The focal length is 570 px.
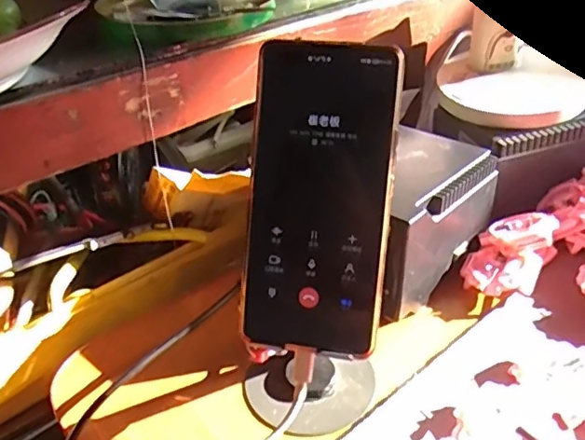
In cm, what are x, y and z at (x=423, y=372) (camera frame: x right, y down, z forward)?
(8.4, 9.7, 36.5)

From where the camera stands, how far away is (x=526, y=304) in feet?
1.351

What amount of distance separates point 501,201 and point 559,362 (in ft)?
0.542

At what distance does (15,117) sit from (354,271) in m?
0.205

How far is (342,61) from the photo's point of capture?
0.296 m

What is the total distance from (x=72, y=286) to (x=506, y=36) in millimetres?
426

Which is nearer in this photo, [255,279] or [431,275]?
[255,279]

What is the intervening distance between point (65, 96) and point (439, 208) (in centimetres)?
24.6

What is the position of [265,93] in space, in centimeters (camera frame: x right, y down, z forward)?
(-1.4, -6.8, 30.8)

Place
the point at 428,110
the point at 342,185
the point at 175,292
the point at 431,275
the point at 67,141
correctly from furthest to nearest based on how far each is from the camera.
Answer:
the point at 428,110, the point at 175,292, the point at 431,275, the point at 67,141, the point at 342,185

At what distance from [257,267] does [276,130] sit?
2.97 inches

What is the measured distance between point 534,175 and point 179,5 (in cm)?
31.9

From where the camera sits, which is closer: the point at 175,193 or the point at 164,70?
the point at 164,70

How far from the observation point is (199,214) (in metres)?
0.513

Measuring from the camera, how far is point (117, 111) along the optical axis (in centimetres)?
35.6

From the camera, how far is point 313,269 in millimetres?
311

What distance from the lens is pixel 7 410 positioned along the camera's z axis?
16.59 inches

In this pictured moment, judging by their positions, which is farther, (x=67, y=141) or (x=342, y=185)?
(x=67, y=141)

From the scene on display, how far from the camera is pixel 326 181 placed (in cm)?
30.7

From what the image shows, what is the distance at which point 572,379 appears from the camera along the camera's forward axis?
1.114 ft

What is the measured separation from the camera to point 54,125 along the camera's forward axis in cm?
33.0

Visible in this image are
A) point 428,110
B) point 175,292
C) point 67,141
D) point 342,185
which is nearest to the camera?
point 342,185

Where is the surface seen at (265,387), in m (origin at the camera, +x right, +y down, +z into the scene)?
(-0.017, 0.106, 0.363)
